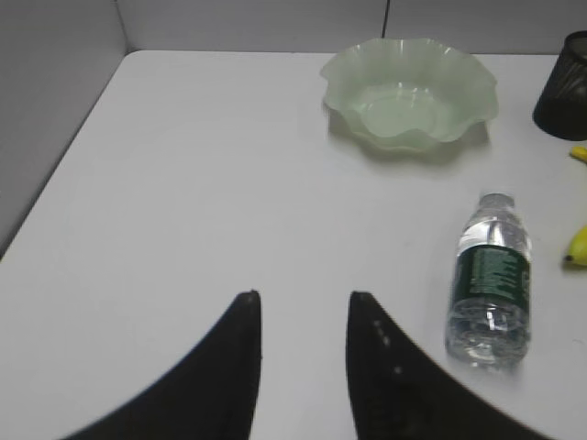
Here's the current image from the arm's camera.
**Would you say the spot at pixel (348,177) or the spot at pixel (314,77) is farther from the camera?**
spot at pixel (314,77)

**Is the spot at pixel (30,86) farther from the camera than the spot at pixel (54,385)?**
Yes

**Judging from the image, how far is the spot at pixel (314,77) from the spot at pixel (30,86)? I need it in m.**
0.360

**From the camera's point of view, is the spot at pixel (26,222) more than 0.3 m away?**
Yes

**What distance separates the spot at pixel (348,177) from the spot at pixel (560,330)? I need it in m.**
0.250

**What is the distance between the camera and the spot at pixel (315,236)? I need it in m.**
0.456

